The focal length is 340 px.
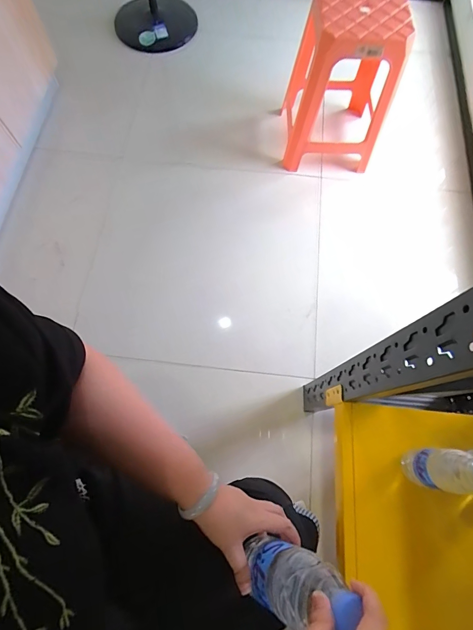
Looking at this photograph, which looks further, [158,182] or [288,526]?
[158,182]

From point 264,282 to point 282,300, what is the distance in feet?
0.391

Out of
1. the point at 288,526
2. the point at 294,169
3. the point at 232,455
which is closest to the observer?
the point at 288,526

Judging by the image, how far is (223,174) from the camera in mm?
1365

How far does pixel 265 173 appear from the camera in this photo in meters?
1.339

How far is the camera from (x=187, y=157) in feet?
4.349

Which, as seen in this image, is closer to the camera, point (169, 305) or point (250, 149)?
point (250, 149)

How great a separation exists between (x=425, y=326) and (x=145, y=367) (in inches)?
34.59

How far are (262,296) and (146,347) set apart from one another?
1.908 feet

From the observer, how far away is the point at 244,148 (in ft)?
4.575

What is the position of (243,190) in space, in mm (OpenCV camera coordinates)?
(28, -512, 1387)

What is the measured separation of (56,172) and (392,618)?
156.0cm

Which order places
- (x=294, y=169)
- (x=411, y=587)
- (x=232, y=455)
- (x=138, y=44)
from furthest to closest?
(x=138, y=44)
(x=294, y=169)
(x=232, y=455)
(x=411, y=587)

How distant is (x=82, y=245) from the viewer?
140.1cm

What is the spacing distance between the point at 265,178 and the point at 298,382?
809 millimetres

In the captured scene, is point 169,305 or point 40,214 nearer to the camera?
point 40,214

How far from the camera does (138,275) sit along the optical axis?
4.937 feet

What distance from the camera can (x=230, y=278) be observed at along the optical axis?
1.543m

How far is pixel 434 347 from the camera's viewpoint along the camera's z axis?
0.386m

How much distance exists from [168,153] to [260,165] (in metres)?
0.363

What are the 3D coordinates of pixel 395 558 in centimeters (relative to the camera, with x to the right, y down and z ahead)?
(29.6, 45.2, 63.7)

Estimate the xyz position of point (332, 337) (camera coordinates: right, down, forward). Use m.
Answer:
(0.482, 0.113, 1.699)

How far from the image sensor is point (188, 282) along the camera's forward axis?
154.7cm
